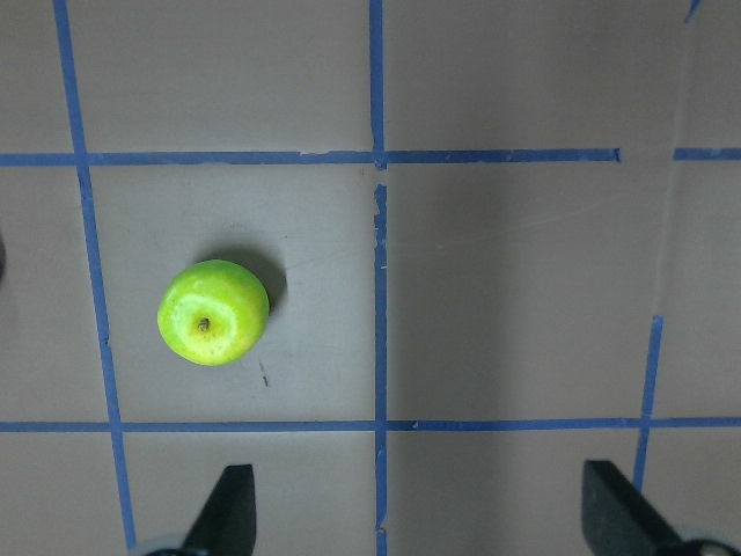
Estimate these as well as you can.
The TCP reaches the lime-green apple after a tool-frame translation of 13.3 centimeters left, 0.4 centimeters up and 23.7 centimeters forward.
